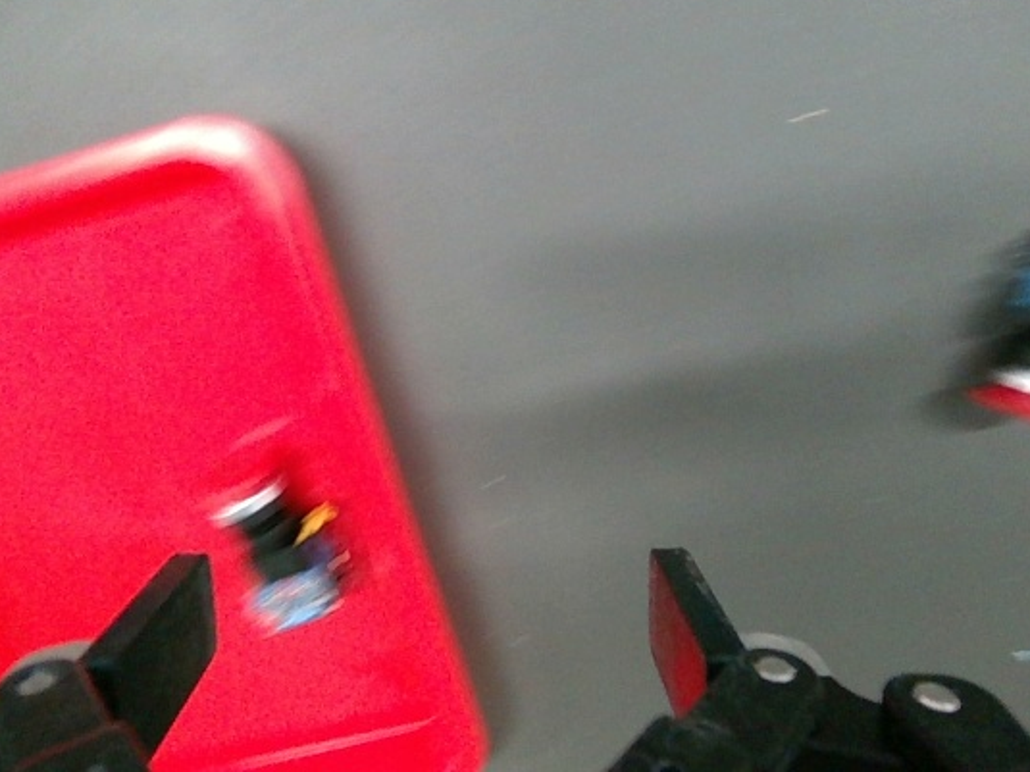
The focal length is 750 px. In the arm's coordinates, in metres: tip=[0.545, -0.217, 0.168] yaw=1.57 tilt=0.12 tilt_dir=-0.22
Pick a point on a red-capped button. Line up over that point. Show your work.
Red-capped button: pixel (287, 551)
Going straight down, the gripper lands at: (468, 376)
Gap right in the picture ≈ -0.085 m
Gap up in the picture ≈ -0.078 m
Picture right, in the arm's axes = (cos(yaw), sin(yaw)) = (cos(1.57), sin(1.57)) = (0.001, 1.000)
Picture up, in the arm's axes = (-sin(yaw), cos(yaw)) = (-1.000, 0.001)
Move = gap right * picture right + gap up * picture up = -0.085 * (0.001, 1.000) + (-0.078) * (-1.000, 0.001) = (0.078, -0.085) m
Target = tip + move = (0.545, -0.217) + (0.078, -0.085) = (0.623, -0.302) m
Length of the move = sqrt(0.078^2 + (-0.085)^2) = 0.115 m
Lined up already (within 0.02 m)? 0.115 >= 0.02, so no
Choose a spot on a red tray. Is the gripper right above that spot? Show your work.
Red tray: pixel (33, 370)
Going straight down, the gripper lands at: (468, 376)
Gap right in the picture ≈ -0.199 m
Gap up in the picture ≈ 0.007 m
Picture right, in the arm's axes = (cos(yaw), sin(yaw)) = (cos(1.57), sin(1.57)) = (0.001, 1.000)
Picture up, in the arm's axes = (-sin(yaw), cos(yaw)) = (-1.000, 0.001)
Move = gap right * picture right + gap up * picture up = -0.199 * (0.001, 1.000) + 0.007 * (-1.000, 0.001) = (-0.007, -0.199) m
Target = tip + move = (0.545, -0.217) + (-0.007, -0.199) = (0.538, -0.416) m
Length of the move = sqrt((-0.007)^2 + (-0.199)^2) = 0.199 m
Lined up (within 0.02 m)? 0.199 >= 0.02, so no
